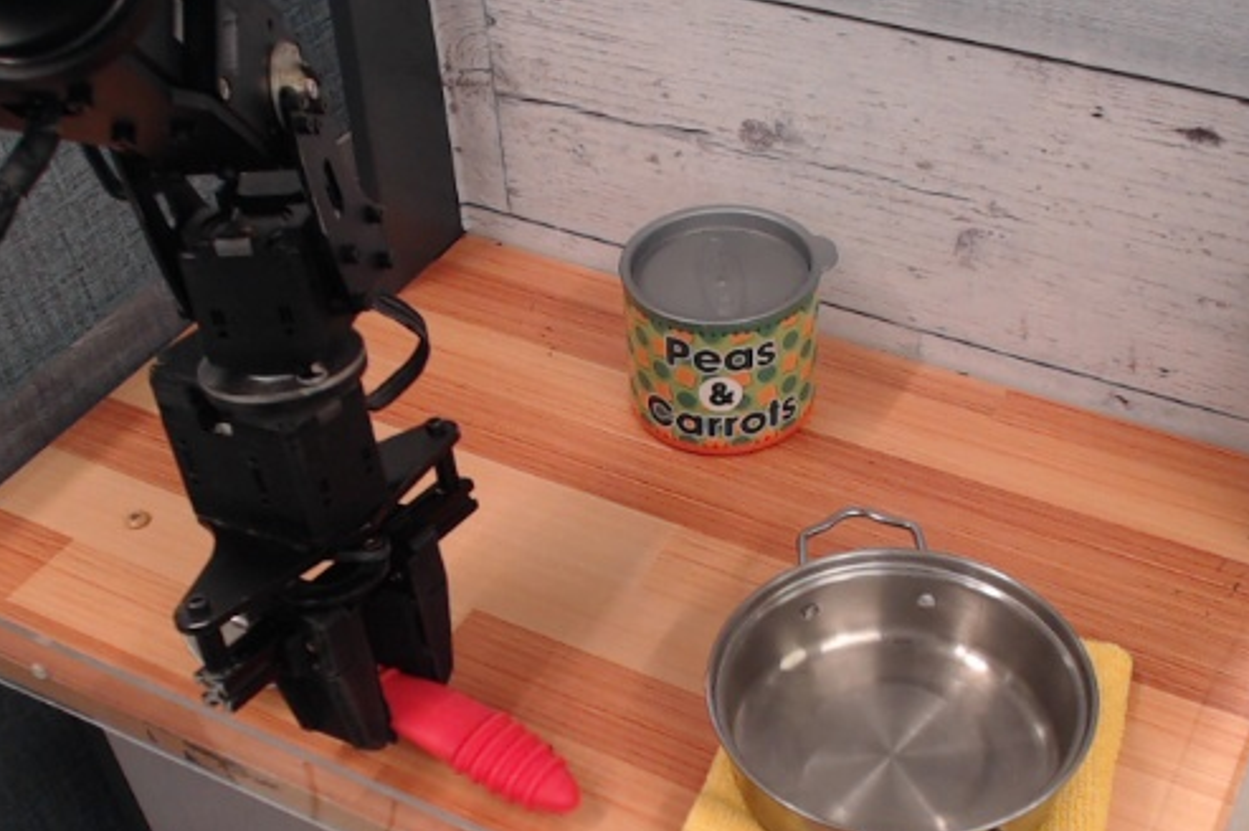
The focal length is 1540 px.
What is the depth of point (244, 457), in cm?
38.0
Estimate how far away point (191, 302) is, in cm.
36.7
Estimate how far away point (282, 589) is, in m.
0.39
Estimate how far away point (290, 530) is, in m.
0.39
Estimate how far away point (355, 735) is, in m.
0.41
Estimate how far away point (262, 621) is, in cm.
39.1
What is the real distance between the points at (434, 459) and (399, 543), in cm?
2.5
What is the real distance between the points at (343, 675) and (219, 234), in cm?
11.5
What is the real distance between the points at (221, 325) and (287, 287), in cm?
2.0
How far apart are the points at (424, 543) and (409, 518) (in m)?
0.01
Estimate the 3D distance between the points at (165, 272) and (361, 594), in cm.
9.8
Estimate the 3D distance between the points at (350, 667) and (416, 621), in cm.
3.3
